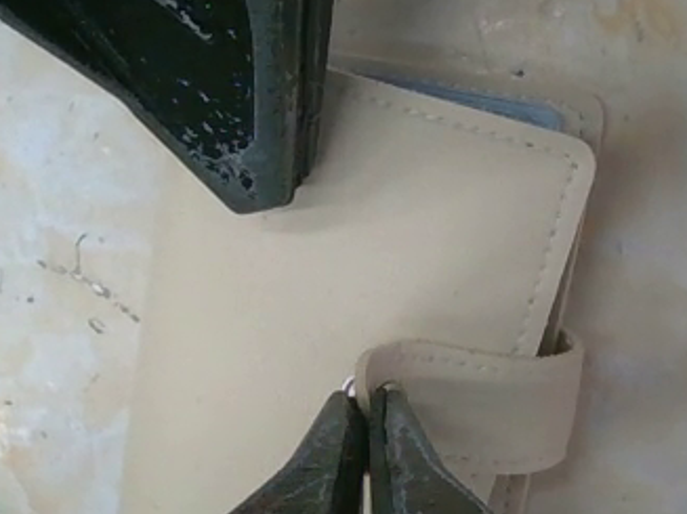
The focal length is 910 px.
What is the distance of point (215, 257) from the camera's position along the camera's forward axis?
16.6 cm

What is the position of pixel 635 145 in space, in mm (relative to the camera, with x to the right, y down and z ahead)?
(52, -20, 158)

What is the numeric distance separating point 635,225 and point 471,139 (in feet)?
0.123

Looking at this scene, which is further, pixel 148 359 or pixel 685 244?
pixel 148 359

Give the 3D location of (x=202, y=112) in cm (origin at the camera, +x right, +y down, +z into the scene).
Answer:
(-2.1, -2.1, 13.6)

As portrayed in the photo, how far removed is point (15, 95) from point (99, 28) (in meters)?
0.067

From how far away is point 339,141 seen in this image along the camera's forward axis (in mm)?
152

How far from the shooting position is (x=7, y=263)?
19.8 cm

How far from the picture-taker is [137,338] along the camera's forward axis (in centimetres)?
19.2

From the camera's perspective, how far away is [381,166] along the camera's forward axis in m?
0.150

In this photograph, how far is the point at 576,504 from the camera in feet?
0.562

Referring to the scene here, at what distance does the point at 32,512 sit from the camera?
20.6 centimetres

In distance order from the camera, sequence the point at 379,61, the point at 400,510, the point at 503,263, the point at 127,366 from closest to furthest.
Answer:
the point at 400,510, the point at 503,263, the point at 379,61, the point at 127,366

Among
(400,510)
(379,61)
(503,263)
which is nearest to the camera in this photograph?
(400,510)

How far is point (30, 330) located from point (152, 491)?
45 millimetres

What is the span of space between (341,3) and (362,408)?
7.5 centimetres

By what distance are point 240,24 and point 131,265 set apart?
8.2cm

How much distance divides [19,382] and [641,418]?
0.431 ft

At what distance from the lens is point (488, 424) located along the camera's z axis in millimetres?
151

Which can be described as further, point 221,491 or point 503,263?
point 221,491

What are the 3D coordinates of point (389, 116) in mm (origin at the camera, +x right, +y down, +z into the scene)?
(8, -23, 149)

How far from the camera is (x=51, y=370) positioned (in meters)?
0.199

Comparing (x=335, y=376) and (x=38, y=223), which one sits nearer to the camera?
(x=335, y=376)
